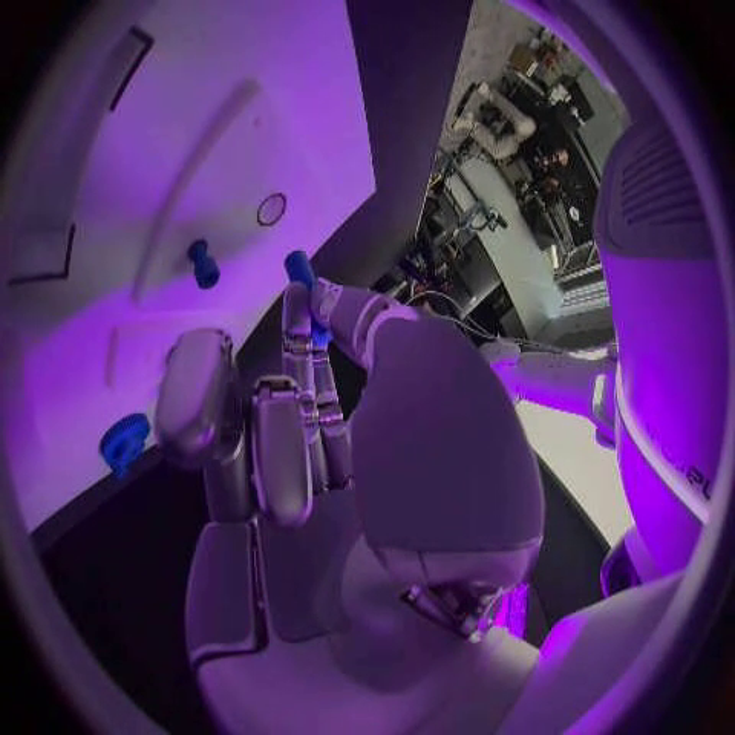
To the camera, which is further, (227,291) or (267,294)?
(267,294)

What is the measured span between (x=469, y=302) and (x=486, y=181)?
1657 millimetres

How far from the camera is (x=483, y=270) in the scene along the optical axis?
1.260 meters

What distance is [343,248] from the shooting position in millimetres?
264

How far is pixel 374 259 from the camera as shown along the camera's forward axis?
0.416 m

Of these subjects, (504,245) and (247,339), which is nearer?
(247,339)

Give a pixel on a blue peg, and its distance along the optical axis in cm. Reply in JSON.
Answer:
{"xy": [202, 262], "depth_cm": 8.5}

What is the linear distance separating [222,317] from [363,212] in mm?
180

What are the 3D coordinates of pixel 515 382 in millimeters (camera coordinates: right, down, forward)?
(332, 27, 373)

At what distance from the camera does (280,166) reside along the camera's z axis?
0.092 m

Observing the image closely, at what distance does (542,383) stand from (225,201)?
510 mm

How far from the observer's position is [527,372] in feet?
1.148

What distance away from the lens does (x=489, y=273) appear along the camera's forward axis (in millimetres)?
1264

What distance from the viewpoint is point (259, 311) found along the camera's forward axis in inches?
8.55

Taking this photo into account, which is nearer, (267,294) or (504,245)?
(267,294)

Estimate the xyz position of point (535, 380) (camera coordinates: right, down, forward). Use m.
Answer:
(0.357, 0.024, 0.335)

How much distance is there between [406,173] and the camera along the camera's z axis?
0.684 ft

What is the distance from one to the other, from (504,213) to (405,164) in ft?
8.897
